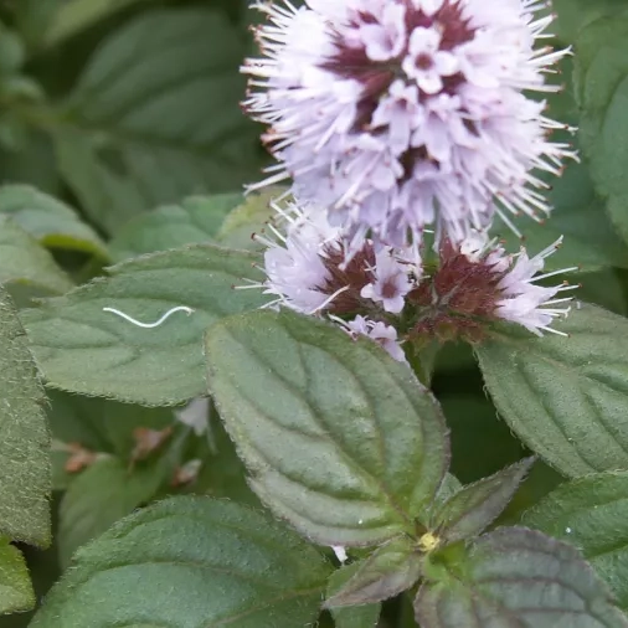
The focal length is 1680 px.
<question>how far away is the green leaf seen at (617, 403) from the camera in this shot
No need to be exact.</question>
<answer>about 5 inches</answer>
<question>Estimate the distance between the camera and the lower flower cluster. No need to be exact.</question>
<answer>about 5 inches</answer>
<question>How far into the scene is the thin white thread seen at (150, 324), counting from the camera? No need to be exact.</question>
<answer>about 5 inches</answer>
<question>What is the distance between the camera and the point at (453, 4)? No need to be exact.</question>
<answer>about 4 inches</answer>
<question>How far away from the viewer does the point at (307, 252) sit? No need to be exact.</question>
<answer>about 5 inches</answer>
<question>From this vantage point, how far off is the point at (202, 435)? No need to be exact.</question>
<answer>about 5 inches</answer>
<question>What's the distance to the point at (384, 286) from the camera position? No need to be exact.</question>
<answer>about 5 inches</answer>
